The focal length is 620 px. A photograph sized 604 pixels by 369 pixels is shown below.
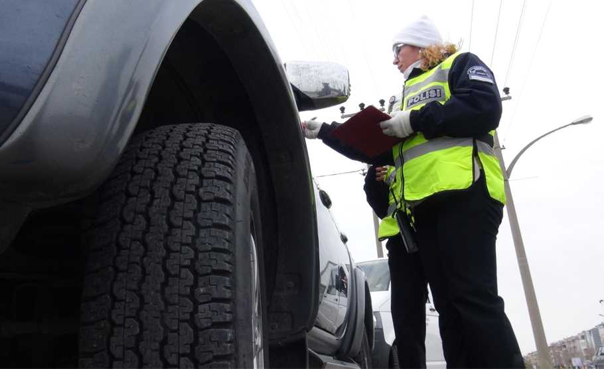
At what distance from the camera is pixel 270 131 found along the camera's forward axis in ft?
6.07

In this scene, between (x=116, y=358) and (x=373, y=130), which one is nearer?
(x=116, y=358)

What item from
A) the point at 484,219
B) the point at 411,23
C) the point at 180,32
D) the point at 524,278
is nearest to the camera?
the point at 180,32

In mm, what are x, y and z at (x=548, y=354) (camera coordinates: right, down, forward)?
(5121, 3529, 12820)

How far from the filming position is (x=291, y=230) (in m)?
1.93

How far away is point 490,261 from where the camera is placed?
7.61 feet

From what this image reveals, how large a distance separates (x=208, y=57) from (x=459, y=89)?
115 centimetres

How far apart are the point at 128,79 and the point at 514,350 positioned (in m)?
1.80

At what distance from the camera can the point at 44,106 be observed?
0.93 m

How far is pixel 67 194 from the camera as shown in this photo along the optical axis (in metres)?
1.01

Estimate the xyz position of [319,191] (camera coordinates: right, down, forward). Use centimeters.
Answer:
(9, 4, 304)

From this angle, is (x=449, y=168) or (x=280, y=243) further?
(x=449, y=168)

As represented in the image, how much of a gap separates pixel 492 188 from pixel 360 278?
170 cm

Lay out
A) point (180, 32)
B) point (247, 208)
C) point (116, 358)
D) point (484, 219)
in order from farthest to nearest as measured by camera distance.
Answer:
point (484, 219)
point (180, 32)
point (247, 208)
point (116, 358)

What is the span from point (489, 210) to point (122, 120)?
1.68 m

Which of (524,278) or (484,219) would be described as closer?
(484,219)

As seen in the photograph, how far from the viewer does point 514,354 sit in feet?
7.38

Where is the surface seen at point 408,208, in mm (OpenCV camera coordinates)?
(443, 99, 2564)

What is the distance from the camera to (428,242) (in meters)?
2.49

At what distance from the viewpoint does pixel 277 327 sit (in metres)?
1.96

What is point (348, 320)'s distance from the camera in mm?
3221

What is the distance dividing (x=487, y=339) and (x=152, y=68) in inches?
65.7

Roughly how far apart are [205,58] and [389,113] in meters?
1.54
